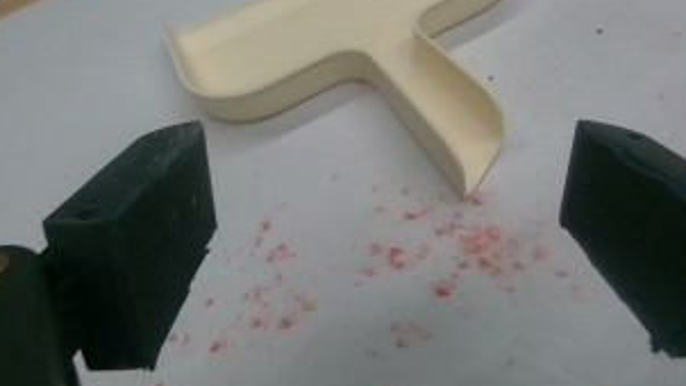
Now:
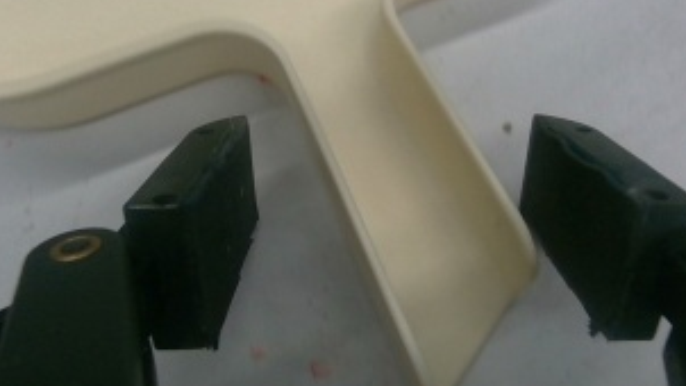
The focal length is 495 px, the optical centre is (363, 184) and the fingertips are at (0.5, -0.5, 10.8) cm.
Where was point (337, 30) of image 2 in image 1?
[398, 46]
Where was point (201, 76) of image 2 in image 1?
[331, 84]
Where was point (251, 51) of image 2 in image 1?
[357, 62]
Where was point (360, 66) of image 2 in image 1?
[410, 62]
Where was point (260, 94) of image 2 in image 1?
[359, 90]
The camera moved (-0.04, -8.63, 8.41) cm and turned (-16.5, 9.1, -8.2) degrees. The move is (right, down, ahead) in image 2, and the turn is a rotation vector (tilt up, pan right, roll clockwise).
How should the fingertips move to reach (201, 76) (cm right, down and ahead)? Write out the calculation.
In image 1: (331, 84)
Lens distortion: small
Corrected for the turn = (331, 84) rotated by (16.5, -9.1, 8.2) degrees = (270, -93)
Shift in y = -93 - 76 = -169 px
Pixels from centre = -93 - 184 = -277 px
Depth = (focal length * move down - pixels from centre * move ahead) / shift = (495 * (-8.63) - (-277) * 8.41) / (-169) = (-4271.85 - (-2329.57)) / (-169) = -1942.28 / (-169) = 11.5 cm
Right of the camera = (x - centre x) * depth / focal length = (201 - 363) * 11.5 / 495 = -3.8 cm
Down from the camera = (y - centre y) * depth / focal length = (76 - 184) * 11.5 / 495 = -2.5 cm
From the fingertips = (right, down, depth) - fingertips = (-3.8, -2.5, 11.5) - (0.5, -0.5, 10.8) = (-4.3, -2.0, 0.7) cm
Between the fingers? maybe
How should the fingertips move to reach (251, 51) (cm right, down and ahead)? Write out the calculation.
In image 1: (357, 62)
Lens distortion: small
Corrected for the turn = (357, 62) rotated by (16.5, -9.1, 8.2) degrees = (303, -114)
Shift in y = -114 - 51 = -165 px
Pixels from centre = -114 - 184 = -298 px
Depth = (focal length * move down - pixels from centre * move ahead) / shift = (495 * (-8.63) - (-298) * 8.41) / (-165) = (-4271.85 - (-2506.18)) / (-165) = -1765.67 / (-165) = 10.7 cm
Right of the camera = (x - centre x) * depth / focal length = (251 - 363) * 10.7 / 495 = -2.4 cm
Down from the camera = (y - centre y) * depth / focal length = (51 - 184) * 10.7 / 495 = -2.9 cm
From the fingertips = (right, down, depth) - fingertips = (-2.4, -2.9, 10.7) - (0.5, -0.5, 10.8) = (-2.9, -2.4, -0.1) cm
Between the fingers? no
